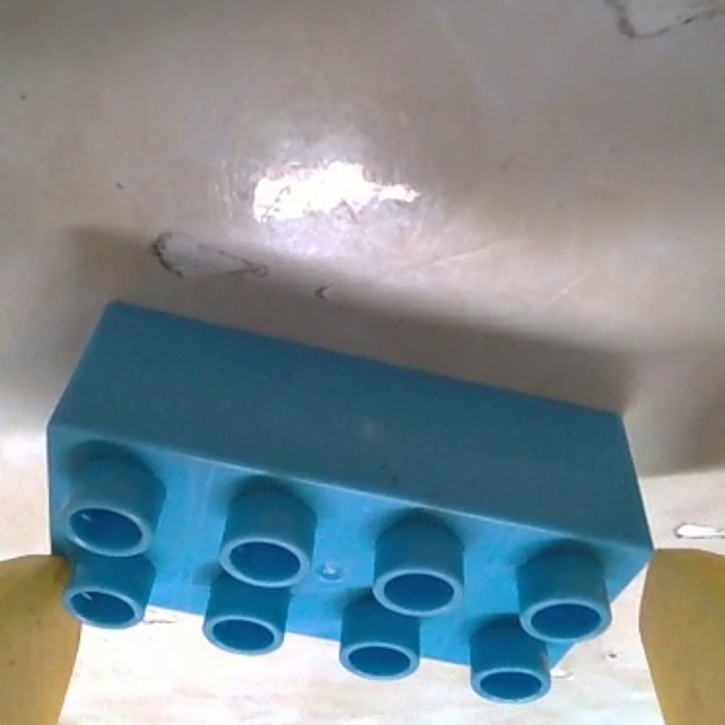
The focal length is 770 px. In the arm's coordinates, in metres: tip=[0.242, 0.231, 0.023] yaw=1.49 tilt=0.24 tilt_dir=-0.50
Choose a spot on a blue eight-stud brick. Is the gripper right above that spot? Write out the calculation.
Blue eight-stud brick: pixel (345, 494)
Spot straight below the gripper: (360, 587)
Error right in the picture: about -0.001 m
Error up in the picture: about 0.021 m
Picture right, in the arm's axes = (cos(yaw), sin(yaw)) = (cos(1.49), sin(1.49)) = (0.081, 0.997)
Picture up, in the arm's axes = (-sin(yaw), cos(yaw)) = (-0.997, 0.081)
Move = error right * picture right + error up * picture up = -0.001 * (0.081, 0.997) + 0.021 * (-0.997, 0.081) = (-0.021, 0.001) m
New position = tip + move = (0.242, 0.231) + (-0.021, 0.001) = (0.221, 0.232) m
Distance to move = sqrt((-0.021)^2 + 0.001^2) = 0.021 m
Lined up (within 0.02 m)? 0.021 >= 0.02, so no
